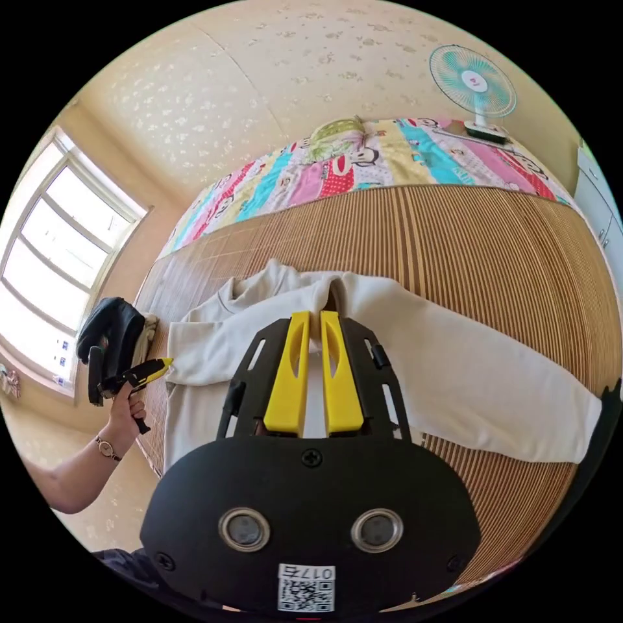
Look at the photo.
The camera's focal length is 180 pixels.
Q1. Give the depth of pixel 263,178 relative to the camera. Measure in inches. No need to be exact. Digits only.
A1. 26

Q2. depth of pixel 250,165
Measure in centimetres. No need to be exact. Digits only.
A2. 89

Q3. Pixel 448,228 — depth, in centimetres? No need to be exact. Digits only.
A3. 24

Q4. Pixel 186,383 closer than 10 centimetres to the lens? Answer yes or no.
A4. no

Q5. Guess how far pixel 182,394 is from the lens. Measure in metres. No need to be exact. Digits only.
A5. 0.34

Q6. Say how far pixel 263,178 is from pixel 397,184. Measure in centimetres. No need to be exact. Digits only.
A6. 64

